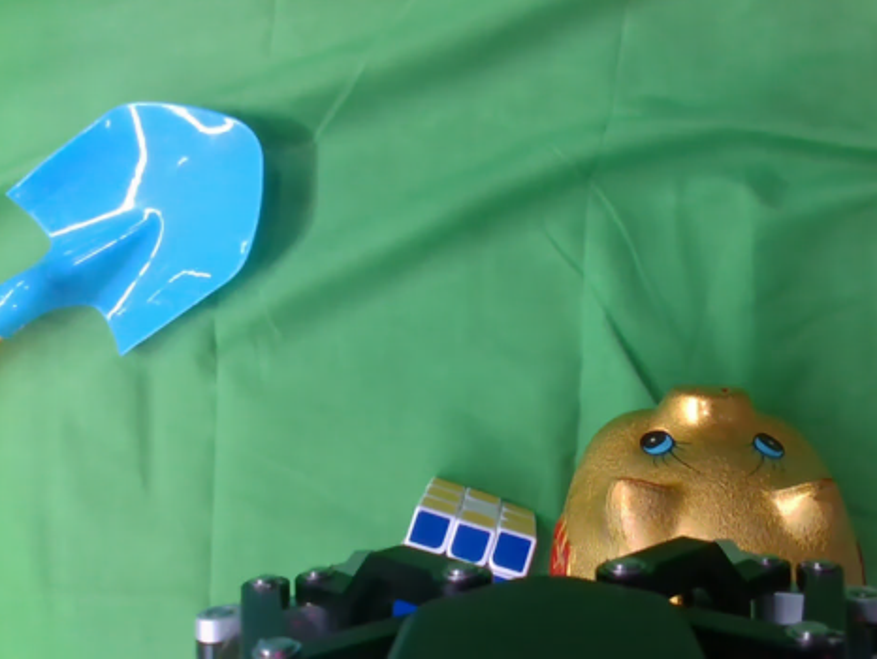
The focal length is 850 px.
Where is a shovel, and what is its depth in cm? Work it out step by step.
Position in the image: (142, 198)
Endpoints: (41, 166), (156, 330)
Size in pixels = √((156 - 41)² + (330 - 166)²) = 200 px
Physical size ≈ 9.4 cm
Distance from the camera = focal length × physical size / size in pixels = 850 × 9.4 / 200 = 40.0 cm
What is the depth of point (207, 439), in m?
0.420
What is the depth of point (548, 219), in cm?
42.2
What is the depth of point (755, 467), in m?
0.325
